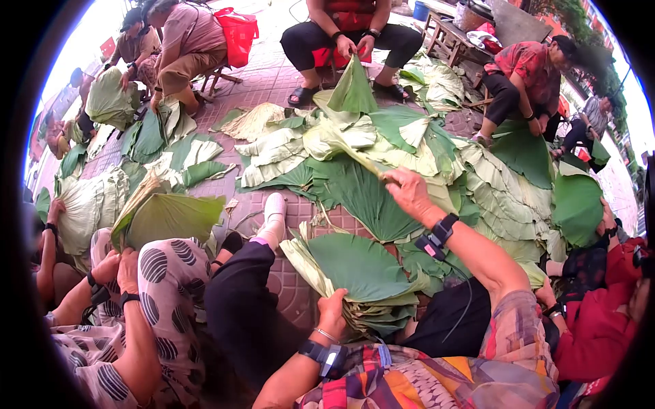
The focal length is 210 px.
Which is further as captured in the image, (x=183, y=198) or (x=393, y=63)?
(x=393, y=63)

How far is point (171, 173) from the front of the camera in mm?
767

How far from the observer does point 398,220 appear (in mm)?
742

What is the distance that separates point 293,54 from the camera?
753mm

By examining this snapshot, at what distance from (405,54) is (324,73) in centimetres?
55.6

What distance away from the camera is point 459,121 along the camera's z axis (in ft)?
3.457

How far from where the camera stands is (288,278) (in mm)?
665

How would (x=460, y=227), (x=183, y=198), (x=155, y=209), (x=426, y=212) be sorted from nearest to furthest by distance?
1. (x=460, y=227)
2. (x=426, y=212)
3. (x=155, y=209)
4. (x=183, y=198)

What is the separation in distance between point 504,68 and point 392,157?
2.943 feet

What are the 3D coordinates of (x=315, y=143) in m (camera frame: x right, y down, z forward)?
(-0.108, -0.241, 0.814)

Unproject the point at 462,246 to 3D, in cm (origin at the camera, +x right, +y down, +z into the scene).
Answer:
(21.1, 7.5, 31.9)

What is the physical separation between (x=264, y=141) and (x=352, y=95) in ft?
1.375

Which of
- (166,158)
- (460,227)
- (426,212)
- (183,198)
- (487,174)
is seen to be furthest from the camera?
(166,158)

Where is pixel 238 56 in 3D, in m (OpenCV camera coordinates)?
(-0.595, -0.843, 0.866)

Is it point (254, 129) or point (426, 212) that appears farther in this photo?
point (254, 129)

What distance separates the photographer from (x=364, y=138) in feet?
2.466

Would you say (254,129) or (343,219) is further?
(254,129)

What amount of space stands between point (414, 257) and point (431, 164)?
34.4 centimetres

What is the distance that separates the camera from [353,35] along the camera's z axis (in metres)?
0.723

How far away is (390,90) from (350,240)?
3.045 feet

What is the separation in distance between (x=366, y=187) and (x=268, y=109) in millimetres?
628

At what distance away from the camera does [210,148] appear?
2.725 ft

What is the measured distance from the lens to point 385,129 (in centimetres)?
77.9
